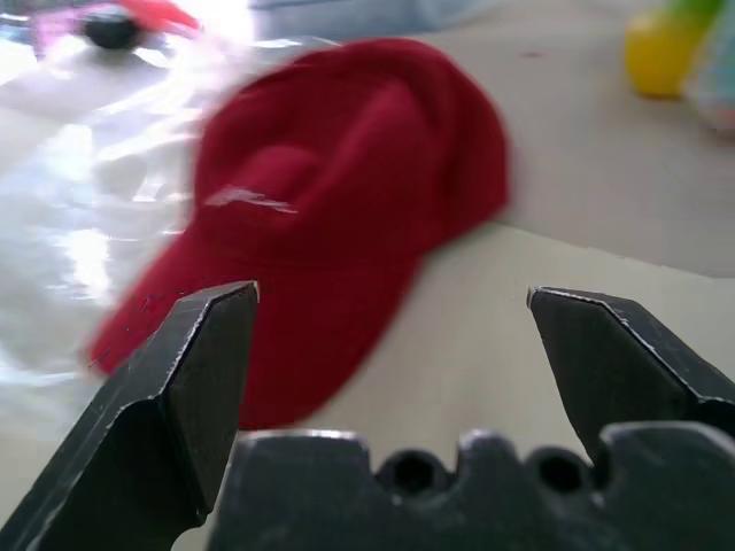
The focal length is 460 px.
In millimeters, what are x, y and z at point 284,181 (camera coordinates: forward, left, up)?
(192, 33, 39)

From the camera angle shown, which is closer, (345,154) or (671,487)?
(671,487)

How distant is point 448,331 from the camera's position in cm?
17.9

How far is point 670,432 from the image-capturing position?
53 mm

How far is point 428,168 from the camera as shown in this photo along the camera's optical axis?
0.206 meters

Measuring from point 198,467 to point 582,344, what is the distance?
68mm

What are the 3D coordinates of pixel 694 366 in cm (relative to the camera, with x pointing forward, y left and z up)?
(6.3, -4.7, -1.3)

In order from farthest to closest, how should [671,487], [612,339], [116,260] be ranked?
1. [116,260]
2. [612,339]
3. [671,487]

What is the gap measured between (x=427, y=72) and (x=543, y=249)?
0.101 metres

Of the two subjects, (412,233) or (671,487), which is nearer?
(671,487)

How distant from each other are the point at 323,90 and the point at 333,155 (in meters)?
0.035

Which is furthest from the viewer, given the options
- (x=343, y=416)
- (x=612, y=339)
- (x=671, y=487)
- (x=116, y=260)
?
(x=116, y=260)

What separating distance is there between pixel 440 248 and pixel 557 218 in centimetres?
5.5

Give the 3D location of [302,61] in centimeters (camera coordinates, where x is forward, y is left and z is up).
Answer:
(21.8, 2.9, 10.3)

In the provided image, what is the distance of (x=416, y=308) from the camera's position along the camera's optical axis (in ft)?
0.622

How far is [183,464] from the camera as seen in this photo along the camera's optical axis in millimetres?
62

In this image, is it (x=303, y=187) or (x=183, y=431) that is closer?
(x=183, y=431)

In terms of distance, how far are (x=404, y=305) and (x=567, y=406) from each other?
105 mm

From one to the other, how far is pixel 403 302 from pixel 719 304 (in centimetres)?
11.7

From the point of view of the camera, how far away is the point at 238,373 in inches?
3.35

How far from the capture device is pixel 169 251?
205 mm

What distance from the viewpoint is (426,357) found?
0.173 metres

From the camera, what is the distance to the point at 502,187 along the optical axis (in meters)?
0.221
